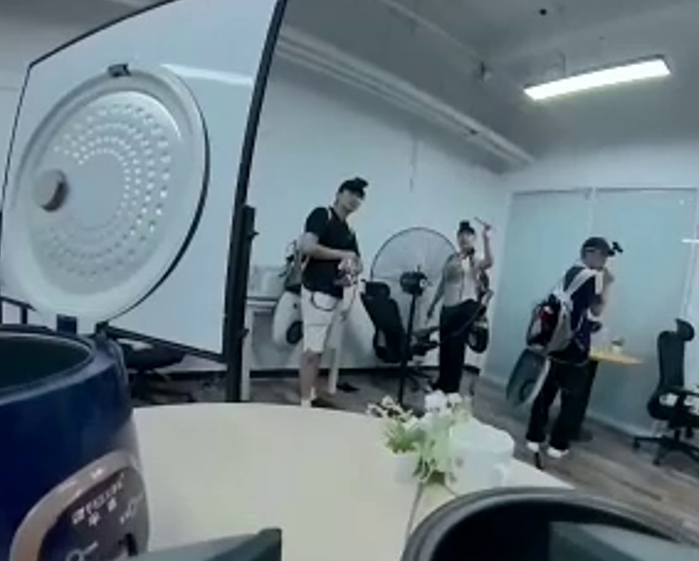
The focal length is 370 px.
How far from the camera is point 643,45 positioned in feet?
8.359

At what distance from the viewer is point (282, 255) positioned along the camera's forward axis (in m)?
3.254

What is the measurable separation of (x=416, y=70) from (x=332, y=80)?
887 mm

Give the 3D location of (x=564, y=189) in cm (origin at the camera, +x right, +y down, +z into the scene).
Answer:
(231.3, -109.1, 368.3)

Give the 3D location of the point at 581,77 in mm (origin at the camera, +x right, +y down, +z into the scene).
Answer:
(1670, -1623, 2382)

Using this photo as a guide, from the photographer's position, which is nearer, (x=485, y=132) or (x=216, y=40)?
(x=216, y=40)

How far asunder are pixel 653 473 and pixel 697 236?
6.910 ft

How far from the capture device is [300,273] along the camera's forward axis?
2.535 meters

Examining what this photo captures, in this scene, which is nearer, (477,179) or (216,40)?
(216,40)

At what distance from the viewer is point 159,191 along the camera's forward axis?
13.40 inches

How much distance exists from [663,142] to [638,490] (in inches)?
125.64

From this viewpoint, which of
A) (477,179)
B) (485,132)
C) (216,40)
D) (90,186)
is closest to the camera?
(90,186)

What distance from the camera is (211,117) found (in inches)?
31.18

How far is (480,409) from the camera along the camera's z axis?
9.981 ft

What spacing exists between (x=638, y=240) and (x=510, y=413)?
2079mm

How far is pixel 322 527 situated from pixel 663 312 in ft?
11.690

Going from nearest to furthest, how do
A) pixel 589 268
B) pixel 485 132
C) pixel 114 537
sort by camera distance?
pixel 114 537, pixel 589 268, pixel 485 132

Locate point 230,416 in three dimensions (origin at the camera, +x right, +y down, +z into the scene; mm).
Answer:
(-240, 259, 697)

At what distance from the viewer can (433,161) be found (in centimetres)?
399.7

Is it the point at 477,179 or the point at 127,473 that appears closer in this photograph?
the point at 127,473

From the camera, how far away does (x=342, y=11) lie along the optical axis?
3.194 metres

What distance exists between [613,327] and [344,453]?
3471 millimetres

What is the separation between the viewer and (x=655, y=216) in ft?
9.098
